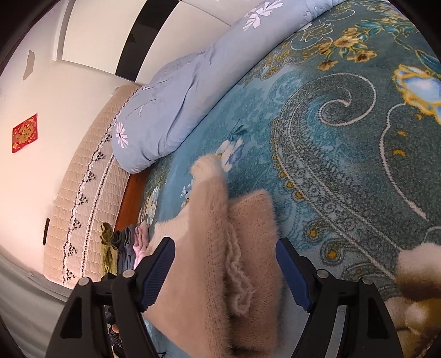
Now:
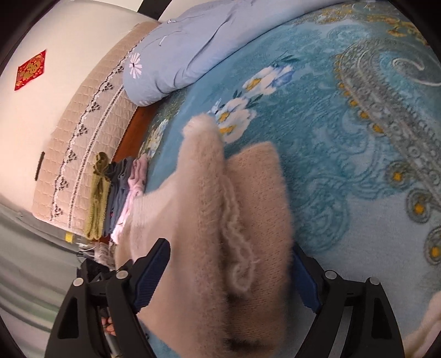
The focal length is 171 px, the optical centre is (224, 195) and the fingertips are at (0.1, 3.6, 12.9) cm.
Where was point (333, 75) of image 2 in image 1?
[270, 146]
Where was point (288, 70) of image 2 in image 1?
[240, 144]
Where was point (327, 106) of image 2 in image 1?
[264, 181]
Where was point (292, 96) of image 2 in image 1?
[242, 173]
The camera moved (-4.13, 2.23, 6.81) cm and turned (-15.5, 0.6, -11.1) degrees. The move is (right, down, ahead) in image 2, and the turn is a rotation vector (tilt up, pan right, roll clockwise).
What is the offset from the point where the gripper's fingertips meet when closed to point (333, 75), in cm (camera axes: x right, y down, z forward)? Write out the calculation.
Match in image 1: (270, 146)
Lens distortion: too large to triangulate
Estimated depth ≈ 11.7 cm
Right of the camera ≈ 11.5 cm
Down from the camera ≈ -12.6 cm
Offset = (right, down, depth) − fingertips = (11.5, -12.6, 11.7) − (0.1, 3.6, 12.9) = (11.4, -16.2, -1.2) cm
Between the fingers? no
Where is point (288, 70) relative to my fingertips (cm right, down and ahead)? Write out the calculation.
Match in image 1: (240, 144)
Lens distortion: too large to triangulate
Estimated depth ≈ 17.3 cm
Right of the camera ≈ 8.7 cm
Down from the camera ≈ -17.0 cm
Offset = (right, down, depth) − fingertips = (8.7, -17.0, 17.3) − (0.1, 3.6, 12.9) = (8.6, -20.6, 4.4) cm
Between the fingers? no
